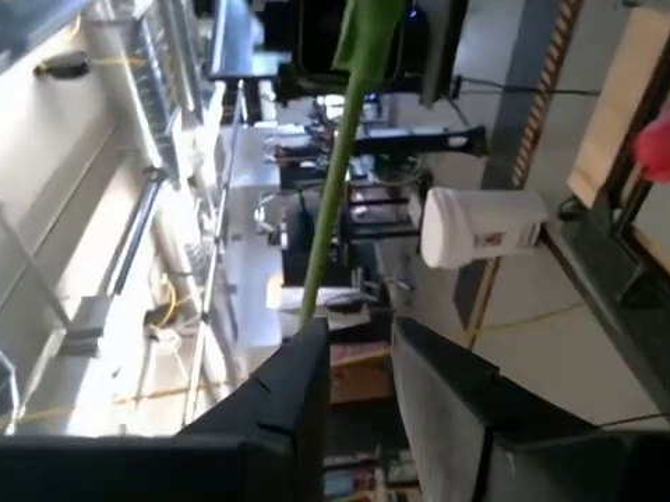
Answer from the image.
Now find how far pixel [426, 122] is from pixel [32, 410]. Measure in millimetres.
about 3715 millimetres

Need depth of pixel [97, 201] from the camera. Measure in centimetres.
about 391.4 centimetres

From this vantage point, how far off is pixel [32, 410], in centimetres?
about 269.2 centimetres

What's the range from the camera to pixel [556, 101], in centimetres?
about 225.0 centimetres

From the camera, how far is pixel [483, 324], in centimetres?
about 338.8 centimetres

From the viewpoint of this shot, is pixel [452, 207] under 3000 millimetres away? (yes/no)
yes

